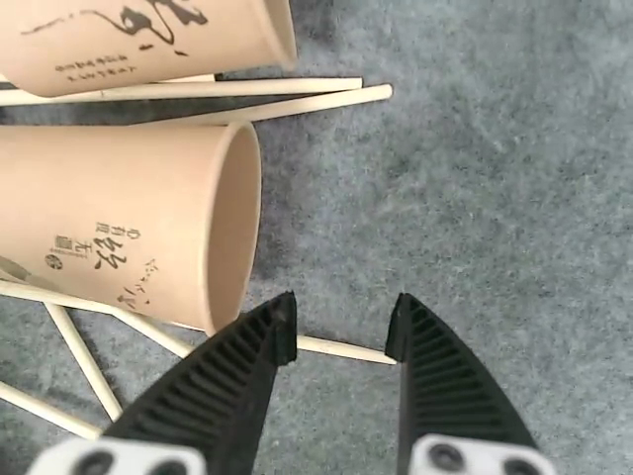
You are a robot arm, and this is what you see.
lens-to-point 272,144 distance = 18.7 centimeters
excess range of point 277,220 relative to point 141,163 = 6.0 centimeters
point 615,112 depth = 18.5 centimeters
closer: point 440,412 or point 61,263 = point 440,412
